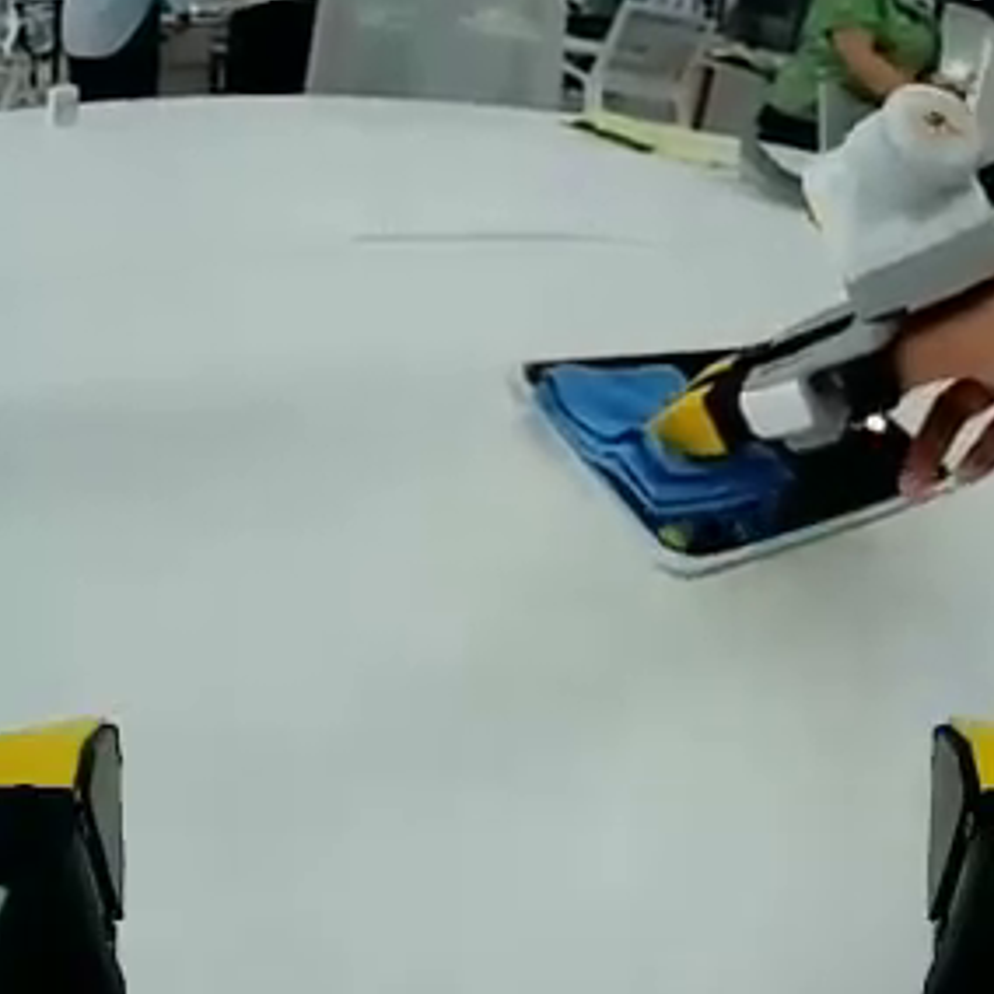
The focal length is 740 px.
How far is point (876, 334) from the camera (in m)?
0.263
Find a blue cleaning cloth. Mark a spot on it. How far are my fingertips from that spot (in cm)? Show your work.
Where the fingertips would meet: at (490, 693), depth ~ 12.4 cm
Blue cleaning cloth: at (596, 407), depth ~ 36.7 cm
Forward = object depth - fingertip depth = 36.7 - 12.4 = 24.3 cm
Right of the fingertips ~ 4.8 cm
Down from the fingertips ~ -5.0 cm
Straight-line distance = sqrt(forward**2 + right**2 + down**2) = sqrt(24.3**2 + 4.8**2 + (-5.0)**2) = 25.3 cm
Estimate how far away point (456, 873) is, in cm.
18.3
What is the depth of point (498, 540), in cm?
30.7
